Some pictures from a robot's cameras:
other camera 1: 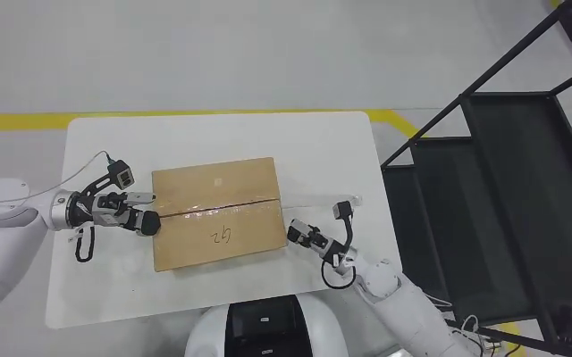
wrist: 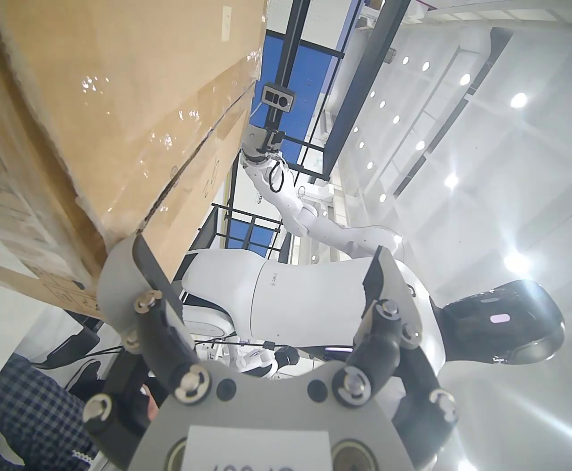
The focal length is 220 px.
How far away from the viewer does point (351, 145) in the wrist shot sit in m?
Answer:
6.89 metres.
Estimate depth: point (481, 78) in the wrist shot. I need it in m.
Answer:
3.63 metres.
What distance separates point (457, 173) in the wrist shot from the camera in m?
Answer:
4.02 metres.
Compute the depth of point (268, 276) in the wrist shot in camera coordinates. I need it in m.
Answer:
0.54 metres.
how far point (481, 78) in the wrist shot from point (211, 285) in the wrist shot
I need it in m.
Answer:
6.05 metres.
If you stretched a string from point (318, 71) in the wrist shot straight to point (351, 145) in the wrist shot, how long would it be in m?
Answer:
5.00 metres.
